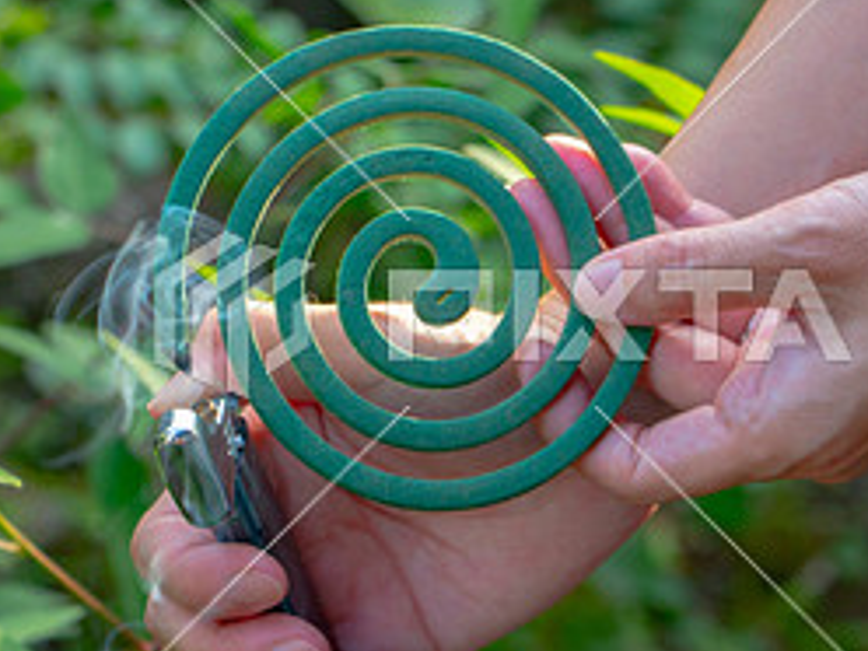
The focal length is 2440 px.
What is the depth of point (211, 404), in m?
0.58
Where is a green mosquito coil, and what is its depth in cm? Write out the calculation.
Position in the image: (397, 232)
Edge pixels: (285, 57), (533, 488)
Size in pixels = √((533 − 285)² + (488 − 57)²) = 497 px
Actual size ≈ 12.0 cm
Depth = focal length × actual size / size in pixels = 2440 × 12.0 / 497 = 58.9 cm
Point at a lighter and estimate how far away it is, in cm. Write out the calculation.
Position in the image: (229, 491)
Edge pixels: (176, 407), (327, 638)
Size in pixels = √((327 − 176)² + (638 − 407)²) = 276 px
Actual size ≈ 6.5 cm
Depth = focal length × actual size / size in pixels = 2440 × 6.5 / 276 = 57.5 cm
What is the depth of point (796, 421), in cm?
59.2
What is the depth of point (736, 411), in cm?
59.4
